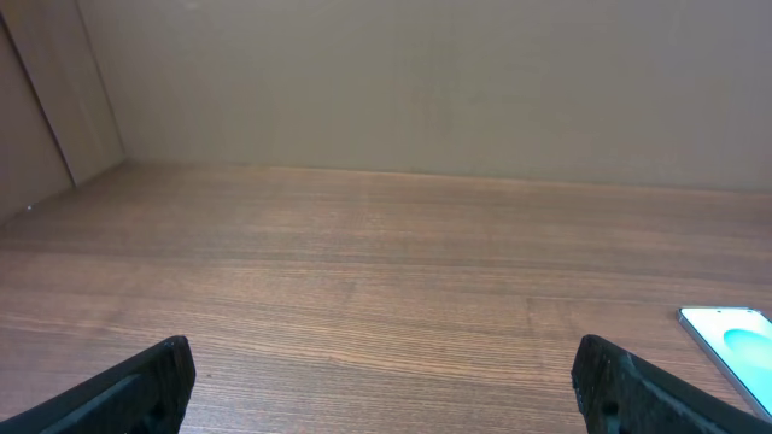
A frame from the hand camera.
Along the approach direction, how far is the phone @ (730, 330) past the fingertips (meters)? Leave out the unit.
0.18
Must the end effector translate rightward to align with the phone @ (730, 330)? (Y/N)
Y
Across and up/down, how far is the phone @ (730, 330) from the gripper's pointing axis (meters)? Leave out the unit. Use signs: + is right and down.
0.29, 0.16
